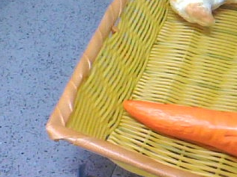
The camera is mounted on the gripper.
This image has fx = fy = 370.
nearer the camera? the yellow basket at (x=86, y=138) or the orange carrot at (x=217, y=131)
The yellow basket.
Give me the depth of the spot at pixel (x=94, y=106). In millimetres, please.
309 mm.
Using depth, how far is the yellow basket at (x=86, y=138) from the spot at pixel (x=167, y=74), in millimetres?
164 mm.
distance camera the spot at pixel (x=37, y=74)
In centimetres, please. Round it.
39 cm.
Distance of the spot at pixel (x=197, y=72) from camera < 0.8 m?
Yes.
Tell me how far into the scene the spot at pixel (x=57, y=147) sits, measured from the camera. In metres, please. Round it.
0.33 m.
